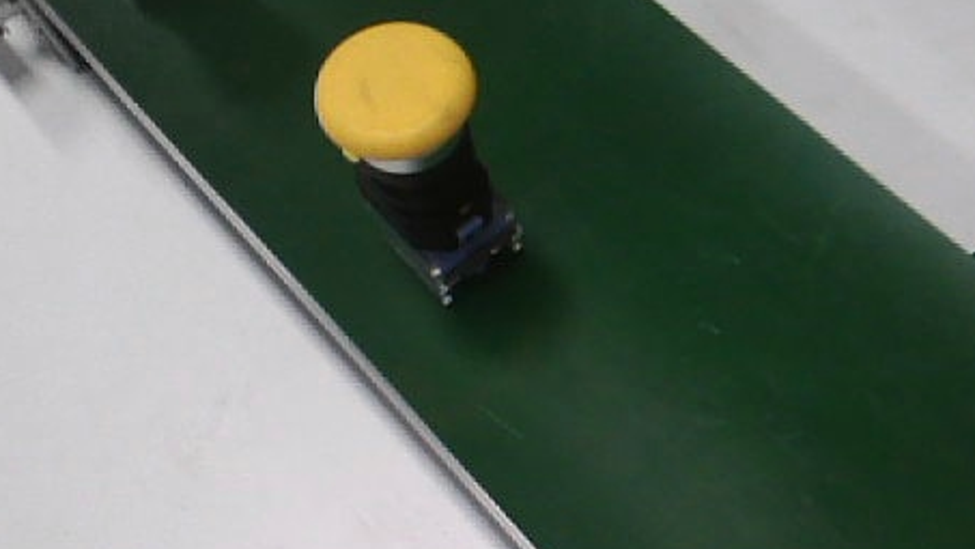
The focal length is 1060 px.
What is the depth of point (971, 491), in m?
0.274
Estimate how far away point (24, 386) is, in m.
0.381
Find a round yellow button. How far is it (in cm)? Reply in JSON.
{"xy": [394, 85], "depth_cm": 24.7}
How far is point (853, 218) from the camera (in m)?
0.305
